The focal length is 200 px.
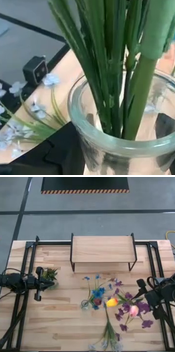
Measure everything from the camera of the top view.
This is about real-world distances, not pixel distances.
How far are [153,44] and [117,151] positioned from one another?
1.44 inches

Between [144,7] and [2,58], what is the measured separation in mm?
1738

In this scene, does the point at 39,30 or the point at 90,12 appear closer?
the point at 90,12

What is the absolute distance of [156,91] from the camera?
0.291 feet

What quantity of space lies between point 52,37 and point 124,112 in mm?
1855

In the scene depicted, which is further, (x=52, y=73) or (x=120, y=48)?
(x=52, y=73)

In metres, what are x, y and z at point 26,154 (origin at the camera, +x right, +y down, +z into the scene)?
(-0.020, 0.022, 0.067)

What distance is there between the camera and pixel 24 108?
42.8 cm

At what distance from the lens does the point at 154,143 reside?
0.217 ft

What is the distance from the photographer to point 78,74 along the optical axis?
0.50m

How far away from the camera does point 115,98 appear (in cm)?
7.9

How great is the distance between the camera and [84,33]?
0.07m

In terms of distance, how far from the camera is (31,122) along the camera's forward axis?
1.352ft

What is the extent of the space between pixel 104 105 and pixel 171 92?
1.20 inches

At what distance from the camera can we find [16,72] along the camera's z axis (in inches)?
61.38

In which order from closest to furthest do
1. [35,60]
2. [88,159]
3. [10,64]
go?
[88,159] < [35,60] < [10,64]

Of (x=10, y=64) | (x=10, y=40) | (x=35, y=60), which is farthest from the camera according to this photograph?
(x=10, y=40)

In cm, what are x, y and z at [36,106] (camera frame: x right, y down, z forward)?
(-10.4, 4.0, 43.2)

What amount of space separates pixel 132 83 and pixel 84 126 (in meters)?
0.02

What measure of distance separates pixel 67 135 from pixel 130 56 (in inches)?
1.52

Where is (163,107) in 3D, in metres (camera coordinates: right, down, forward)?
(0.035, 0.009, 0.091)

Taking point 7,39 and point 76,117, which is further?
point 7,39

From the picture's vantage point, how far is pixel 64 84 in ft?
1.55
